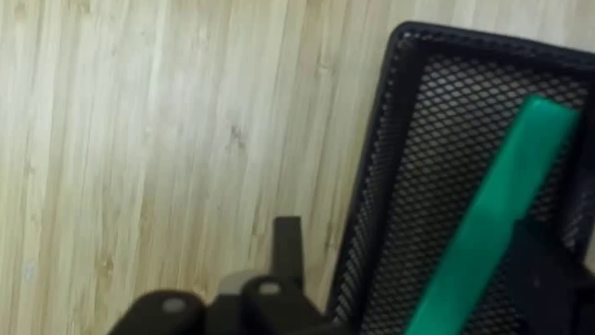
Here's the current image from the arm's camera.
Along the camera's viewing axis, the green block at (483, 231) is 188 mm out.
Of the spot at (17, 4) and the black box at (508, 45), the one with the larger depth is the spot at (17, 4).
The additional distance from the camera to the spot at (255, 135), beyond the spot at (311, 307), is 120 mm.
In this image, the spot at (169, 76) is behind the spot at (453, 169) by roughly 44 mm.
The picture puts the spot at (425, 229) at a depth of 210 mm.
